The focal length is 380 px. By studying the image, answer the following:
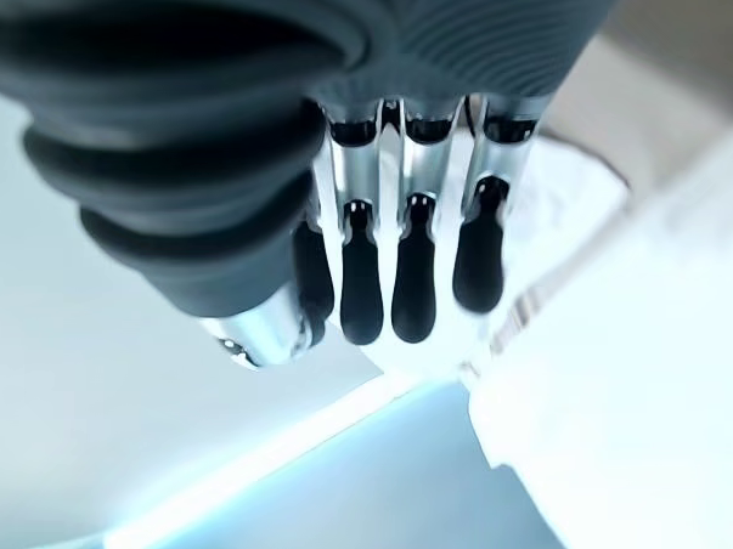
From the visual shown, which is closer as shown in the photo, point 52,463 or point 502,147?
point 502,147

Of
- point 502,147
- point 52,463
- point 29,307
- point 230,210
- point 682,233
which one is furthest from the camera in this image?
point 52,463

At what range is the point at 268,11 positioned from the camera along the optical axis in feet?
0.150

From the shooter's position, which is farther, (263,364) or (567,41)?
(263,364)

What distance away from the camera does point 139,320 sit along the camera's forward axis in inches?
30.39

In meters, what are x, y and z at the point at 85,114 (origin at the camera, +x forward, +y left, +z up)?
(0.045, 0.033, 0.019)

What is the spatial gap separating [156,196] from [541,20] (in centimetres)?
6.5

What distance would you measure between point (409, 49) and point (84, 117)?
48mm

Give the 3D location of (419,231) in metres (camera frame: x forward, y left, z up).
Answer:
(0.147, -0.020, 0.016)

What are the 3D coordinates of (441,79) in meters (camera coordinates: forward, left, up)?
(0.074, -0.014, 0.037)

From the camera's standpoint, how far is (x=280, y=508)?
49.23 inches

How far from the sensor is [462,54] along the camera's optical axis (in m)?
0.069

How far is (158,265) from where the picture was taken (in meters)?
0.061

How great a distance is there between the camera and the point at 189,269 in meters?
0.061

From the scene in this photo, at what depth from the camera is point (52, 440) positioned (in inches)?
34.10

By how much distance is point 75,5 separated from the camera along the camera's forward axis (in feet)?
0.121

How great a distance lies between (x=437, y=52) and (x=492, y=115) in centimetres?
5.2

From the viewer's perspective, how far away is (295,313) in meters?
0.129

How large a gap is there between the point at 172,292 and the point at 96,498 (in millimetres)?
1365

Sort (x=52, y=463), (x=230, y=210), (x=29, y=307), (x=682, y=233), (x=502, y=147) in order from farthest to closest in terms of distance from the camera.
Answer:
(x=52, y=463)
(x=29, y=307)
(x=682, y=233)
(x=502, y=147)
(x=230, y=210)

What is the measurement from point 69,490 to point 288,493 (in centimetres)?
62.1

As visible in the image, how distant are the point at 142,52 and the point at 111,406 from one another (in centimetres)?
106.2
